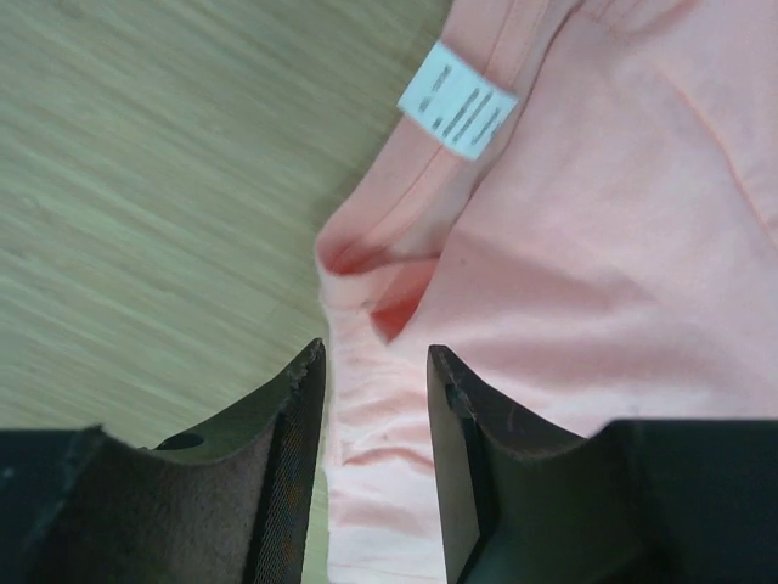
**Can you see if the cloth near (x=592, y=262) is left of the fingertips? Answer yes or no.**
No.

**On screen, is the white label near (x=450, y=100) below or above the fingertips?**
Above.

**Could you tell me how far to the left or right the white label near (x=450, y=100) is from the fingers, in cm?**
2.4 cm right.

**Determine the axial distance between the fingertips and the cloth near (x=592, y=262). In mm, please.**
Roughly 50 mm.

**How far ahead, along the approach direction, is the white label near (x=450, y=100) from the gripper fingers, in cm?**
Roughly 6.9 cm.

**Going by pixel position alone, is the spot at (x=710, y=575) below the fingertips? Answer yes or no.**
Yes.

